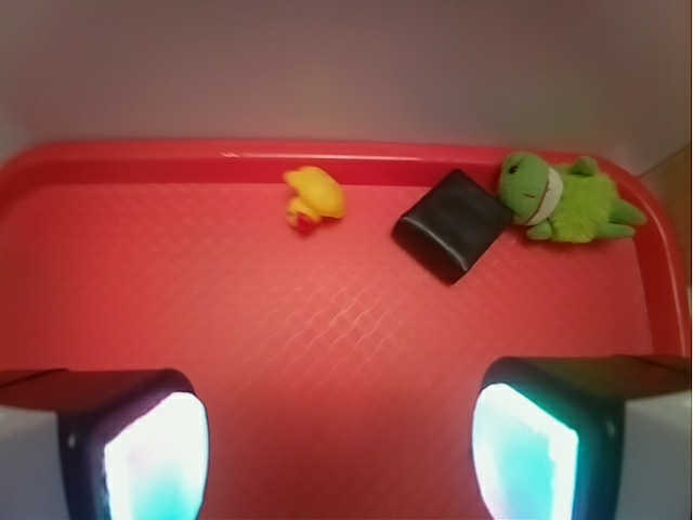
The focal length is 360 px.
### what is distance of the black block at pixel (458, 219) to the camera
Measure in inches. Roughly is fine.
Close to 7 in.

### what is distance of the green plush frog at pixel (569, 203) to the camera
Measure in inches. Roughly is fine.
Close to 7 in.

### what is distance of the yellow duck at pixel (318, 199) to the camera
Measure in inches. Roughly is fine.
Close to 7 in.

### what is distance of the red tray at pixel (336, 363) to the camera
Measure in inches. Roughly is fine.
Close to 7 in.

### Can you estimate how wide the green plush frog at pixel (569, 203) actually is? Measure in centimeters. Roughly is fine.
I'd estimate 4 cm.

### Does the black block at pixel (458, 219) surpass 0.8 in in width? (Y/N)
Y

